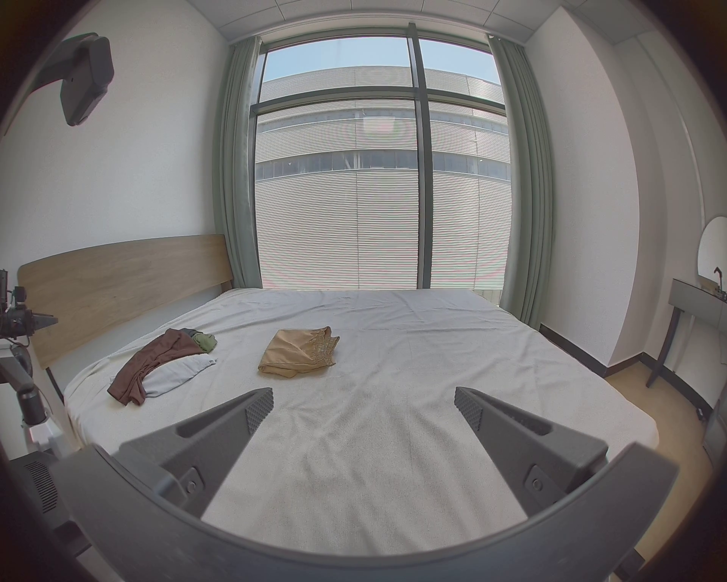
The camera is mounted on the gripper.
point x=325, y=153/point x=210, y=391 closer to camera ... point x=210, y=391
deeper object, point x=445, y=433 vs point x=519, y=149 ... point x=519, y=149
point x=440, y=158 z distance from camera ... 1.26m
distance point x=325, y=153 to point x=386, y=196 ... 0.61m
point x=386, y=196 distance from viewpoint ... 1.44m
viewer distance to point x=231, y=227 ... 1.36m
